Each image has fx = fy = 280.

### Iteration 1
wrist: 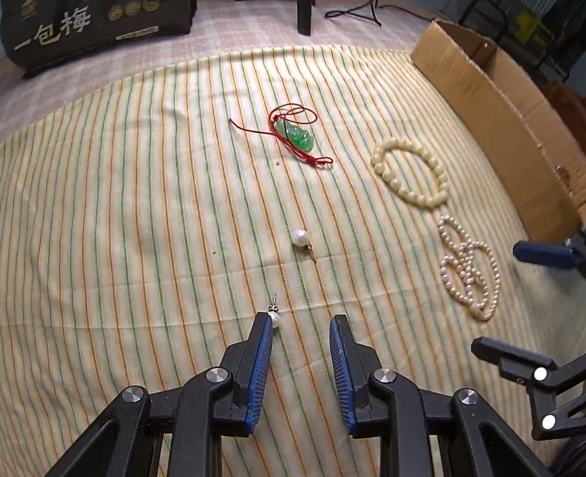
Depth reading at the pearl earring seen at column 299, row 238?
0.150 m
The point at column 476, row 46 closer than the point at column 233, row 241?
No
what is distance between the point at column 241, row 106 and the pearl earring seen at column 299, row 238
0.108 m
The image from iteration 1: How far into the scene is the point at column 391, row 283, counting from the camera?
0.153 m
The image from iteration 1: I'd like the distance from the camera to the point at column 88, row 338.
0.112 m

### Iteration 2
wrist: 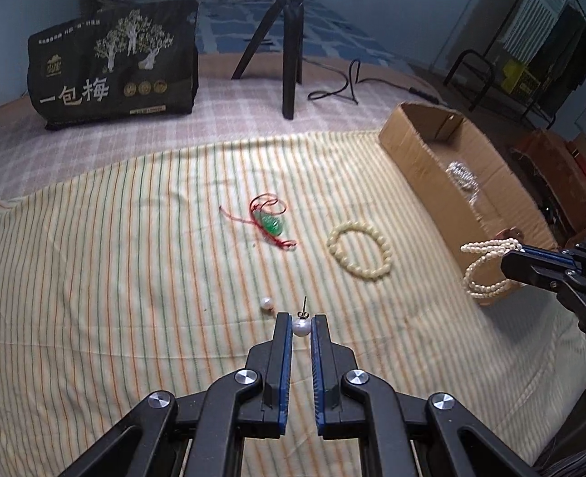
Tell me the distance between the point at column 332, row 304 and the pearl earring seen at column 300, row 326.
0.109 m
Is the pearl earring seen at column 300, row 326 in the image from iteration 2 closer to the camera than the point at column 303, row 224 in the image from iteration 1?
Yes
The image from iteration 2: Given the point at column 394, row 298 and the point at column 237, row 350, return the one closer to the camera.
The point at column 237, row 350
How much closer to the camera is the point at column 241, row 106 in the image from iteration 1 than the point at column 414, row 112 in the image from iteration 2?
0.143 m
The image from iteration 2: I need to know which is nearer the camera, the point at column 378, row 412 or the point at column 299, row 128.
The point at column 378, row 412
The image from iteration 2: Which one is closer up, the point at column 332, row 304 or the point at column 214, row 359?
The point at column 214, row 359
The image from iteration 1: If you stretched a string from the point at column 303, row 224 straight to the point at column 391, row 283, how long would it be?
0.061 m
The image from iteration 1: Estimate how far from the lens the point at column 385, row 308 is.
0.148 m
